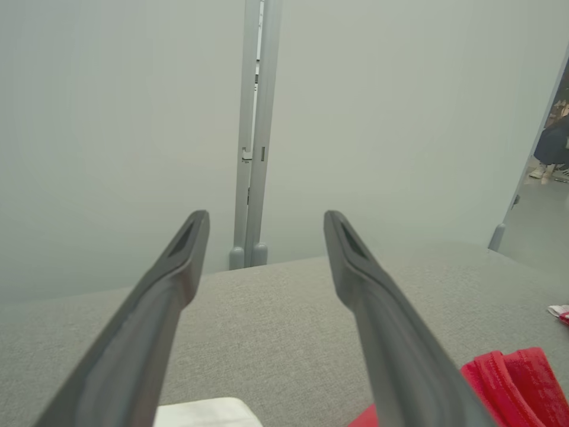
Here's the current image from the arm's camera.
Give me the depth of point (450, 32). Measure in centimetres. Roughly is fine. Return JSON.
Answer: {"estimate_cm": 77}
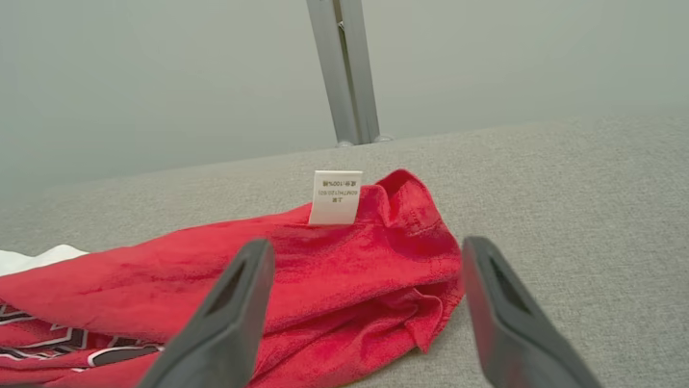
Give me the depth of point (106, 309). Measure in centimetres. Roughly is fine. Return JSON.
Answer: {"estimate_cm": 26}
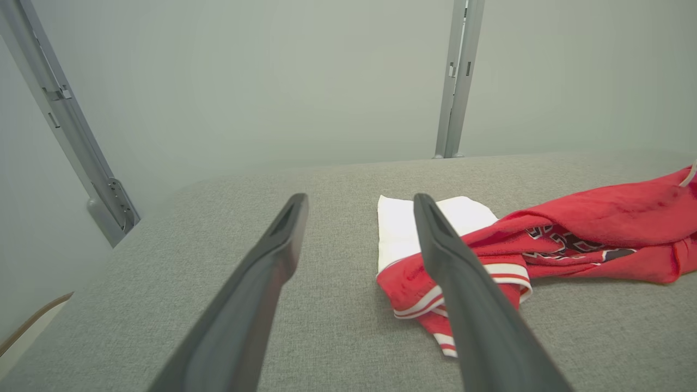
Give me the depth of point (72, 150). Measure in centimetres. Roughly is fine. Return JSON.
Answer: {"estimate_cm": 61}
